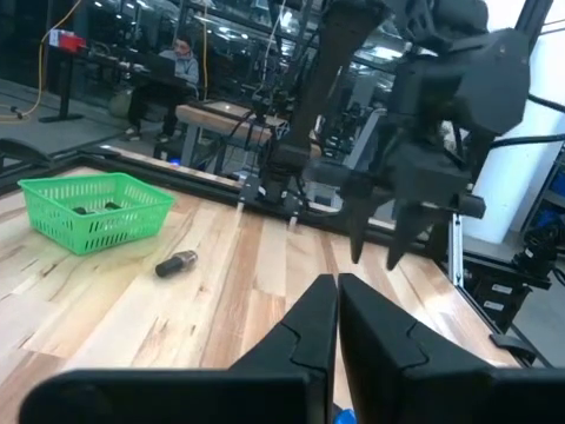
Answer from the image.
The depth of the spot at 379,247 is 30.1 in.
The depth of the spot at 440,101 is 12.1 in.
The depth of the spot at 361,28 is 22.4 in.
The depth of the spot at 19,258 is 16.4 in.
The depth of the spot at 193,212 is 26.5 in.
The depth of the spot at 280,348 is 2.4 in.
